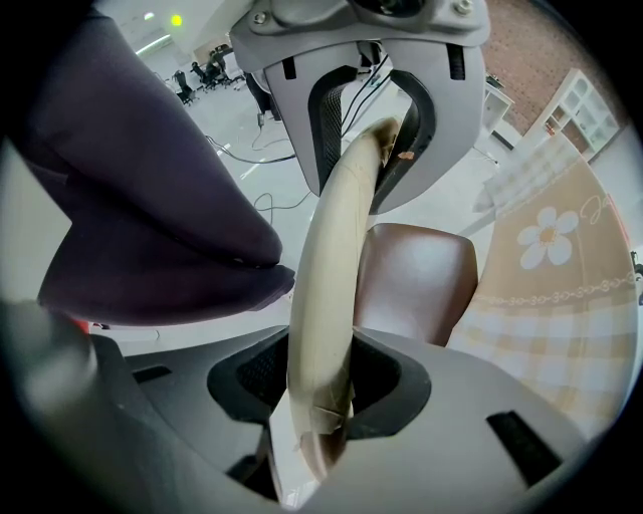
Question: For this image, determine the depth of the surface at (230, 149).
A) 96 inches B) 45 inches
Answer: B)

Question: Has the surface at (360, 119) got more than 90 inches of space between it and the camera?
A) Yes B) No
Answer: B)

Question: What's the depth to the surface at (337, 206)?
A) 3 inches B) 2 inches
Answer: A)

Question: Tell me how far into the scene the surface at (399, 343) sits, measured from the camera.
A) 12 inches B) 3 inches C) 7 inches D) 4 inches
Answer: B)

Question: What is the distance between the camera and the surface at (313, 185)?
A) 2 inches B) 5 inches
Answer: B)

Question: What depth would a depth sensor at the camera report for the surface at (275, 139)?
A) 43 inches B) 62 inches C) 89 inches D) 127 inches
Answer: A)

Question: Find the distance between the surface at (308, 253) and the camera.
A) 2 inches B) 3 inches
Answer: B)

